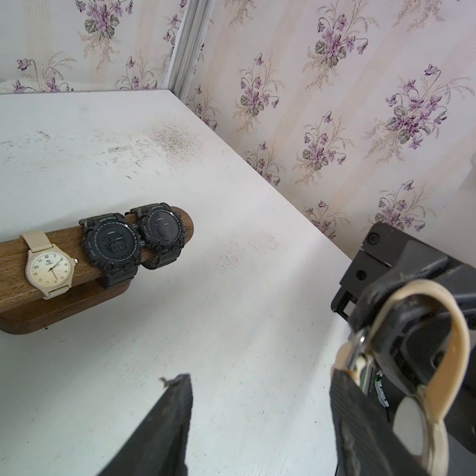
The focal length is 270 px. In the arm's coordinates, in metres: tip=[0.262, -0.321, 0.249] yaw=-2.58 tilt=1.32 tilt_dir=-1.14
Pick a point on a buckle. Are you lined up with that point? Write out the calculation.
Buckle: pixel (355, 354)
Spot straight below the gripper: below the picture
Error right in the picture ≈ 0.020 m
Error up in the picture ≈ 0.004 m
Picture right, in the arm's axes = (cos(yaw), sin(yaw)) = (cos(-2.58), sin(-2.58)) = (-0.846, -0.533)
Picture up, in the arm's axes = (-sin(yaw), cos(yaw)) = (0.533, -0.846)
Move = error right × picture right + error up × picture up = 0.020 × (-0.846, -0.533) + 0.004 × (0.533, -0.846) = (-0.015, -0.014) m
New position = tip + move = (0.262, -0.321) + (-0.015, -0.014) = (0.247, -0.335) m
Length of the move = √((-0.015)² + (-0.014)²) = 0.021 m
Lined up (within 0.02 m)? 0.021 ≥ 0.02, so no
